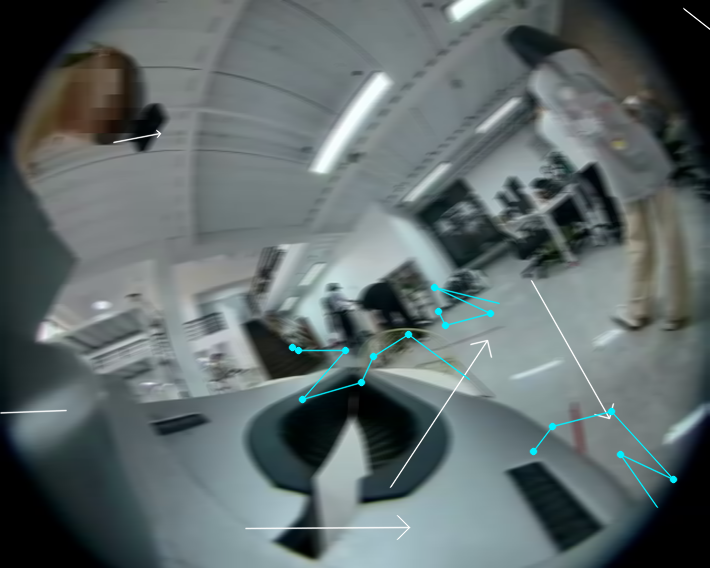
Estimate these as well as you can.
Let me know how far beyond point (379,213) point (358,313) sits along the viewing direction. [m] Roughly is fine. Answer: 0.7
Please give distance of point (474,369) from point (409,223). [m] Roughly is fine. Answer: 3.6
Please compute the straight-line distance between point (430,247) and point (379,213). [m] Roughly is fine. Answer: 1.7
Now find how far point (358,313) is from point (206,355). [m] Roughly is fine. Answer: 5.6
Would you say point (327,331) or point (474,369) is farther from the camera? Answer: point (327,331)
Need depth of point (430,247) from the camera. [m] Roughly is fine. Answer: 4.0
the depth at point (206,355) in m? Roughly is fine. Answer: 4.4
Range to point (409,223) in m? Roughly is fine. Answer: 4.0
